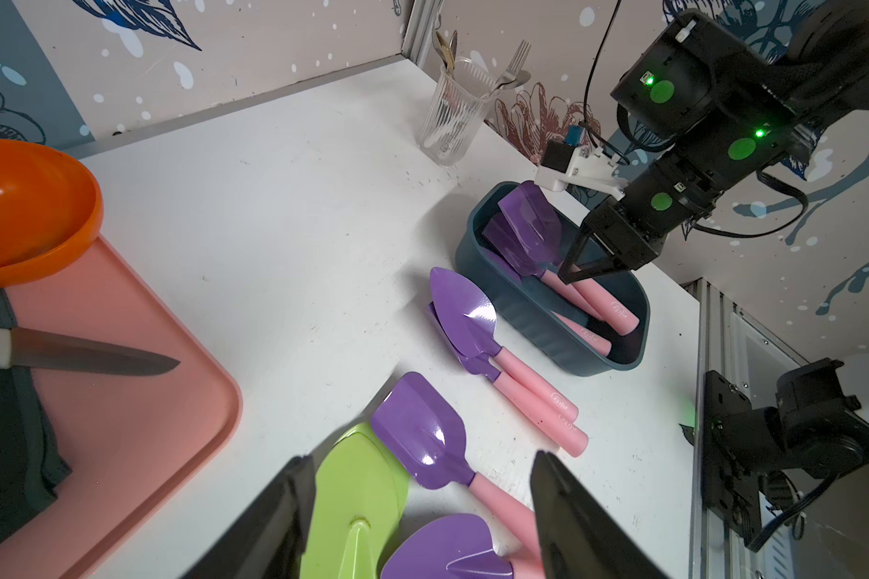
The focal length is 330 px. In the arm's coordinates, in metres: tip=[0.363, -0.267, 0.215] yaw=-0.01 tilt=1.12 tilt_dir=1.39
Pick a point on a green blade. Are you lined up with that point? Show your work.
Green blade: at (357, 480)
Spot straight below the gripper: (340, 505)
Gap right in the image ≈ 0.011 m
Gap up in the image ≈ 0.015 m
Image right, in the arm's axes = (cos(yaw), sin(yaw)) = (cos(-0.01), sin(-0.01)) = (1.000, -0.010)
Image up, in the arm's axes = (-sin(yaw), cos(yaw)) = (0.010, 1.000)
Move = gap right × image right + gap up × image up = 0.011 × (1.000, -0.010) + 0.015 × (0.010, 1.000) = (0.011, 0.015) m
Target = tip + move = (0.363, -0.267) + (0.011, 0.015) = (0.374, -0.252) m
Length of the move = √(0.011² + 0.015²) = 0.019 m
Lined up (within 0.02 m)? 0.019 < 0.02, so yes
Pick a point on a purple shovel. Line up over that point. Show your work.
Purple shovel: at (417, 431)
Spot straight below the gripper: (340, 505)
Gap right in the image ≈ 0.056 m
Gap up in the image ≈ 0.051 m
Image right, in the arm's axes = (cos(yaw), sin(yaw)) = (cos(-0.01), sin(-0.01)) = (1.000, -0.010)
Image up, in the arm's axes = (-sin(yaw), cos(yaw)) = (0.010, 1.000)
Move = gap right × image right + gap up × image up = 0.056 × (1.000, -0.010) + 0.051 × (0.010, 1.000) = (0.057, 0.050) m
Target = tip + move = (0.363, -0.267) + (0.057, 0.050) = (0.420, -0.217) m
Length of the move = √(0.057² + 0.050²) = 0.076 m
Lined up before the move (within 0.02 m)? 0.076 ≥ 0.02, so no
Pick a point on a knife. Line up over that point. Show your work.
Knife: at (91, 355)
Spot straight below the gripper: (340, 505)
Gap right in the image ≈ -0.191 m
Gap up in the image ≈ 0.083 m
Image right, in the arm's axes = (cos(yaw), sin(yaw)) = (cos(-0.01), sin(-0.01)) = (1.000, -0.010)
Image up, in the arm's axes = (-sin(yaw), cos(yaw)) = (0.010, 1.000)
Move = gap right × image right + gap up × image up = -0.191 × (1.000, -0.010) + 0.083 × (0.010, 1.000) = (-0.190, 0.085) m
Target = tip + move = (0.363, -0.267) + (-0.190, 0.085) = (0.173, -0.182) m
Length of the move = √((-0.190)² + 0.085²) = 0.208 m
Lined up before the move (within 0.02 m)? 0.208 ≥ 0.02, so no
